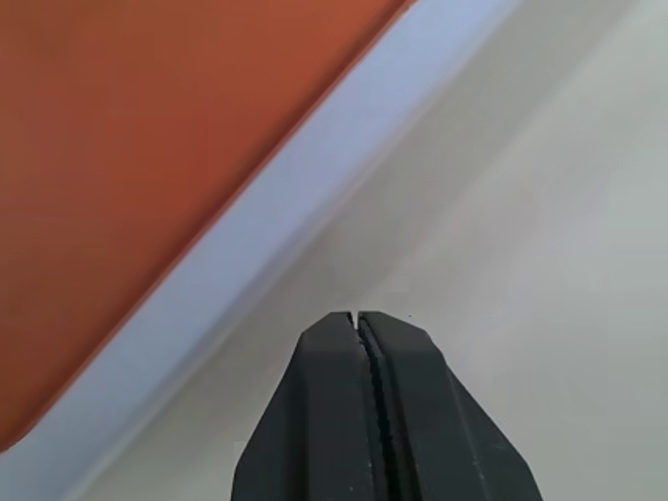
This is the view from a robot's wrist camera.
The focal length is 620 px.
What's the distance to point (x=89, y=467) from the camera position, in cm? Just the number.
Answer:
8.8
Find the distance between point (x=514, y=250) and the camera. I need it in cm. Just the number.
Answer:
13.3
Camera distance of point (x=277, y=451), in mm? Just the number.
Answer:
66
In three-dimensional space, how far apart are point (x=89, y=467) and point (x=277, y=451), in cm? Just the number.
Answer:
3.9
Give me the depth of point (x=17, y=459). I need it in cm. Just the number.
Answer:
8.4
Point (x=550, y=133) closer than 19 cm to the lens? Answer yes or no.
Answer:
yes
